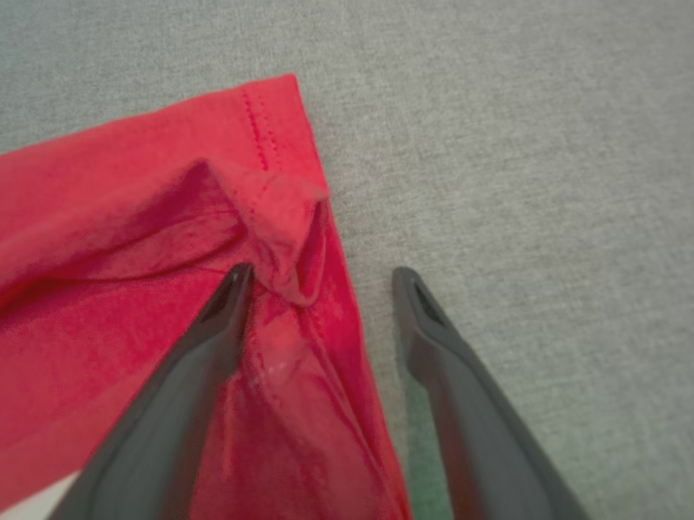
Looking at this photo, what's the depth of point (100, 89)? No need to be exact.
12 cm.

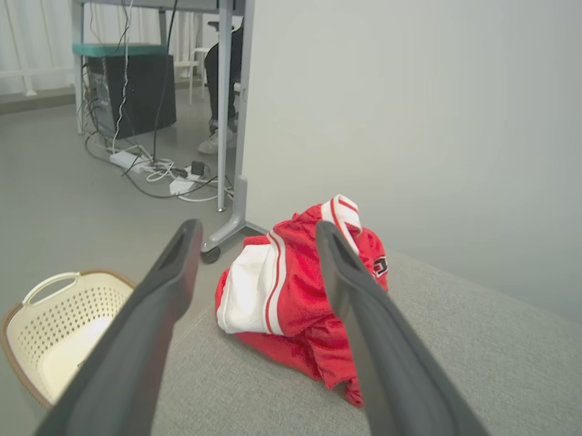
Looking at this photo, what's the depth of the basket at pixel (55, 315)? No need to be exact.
62 cm.

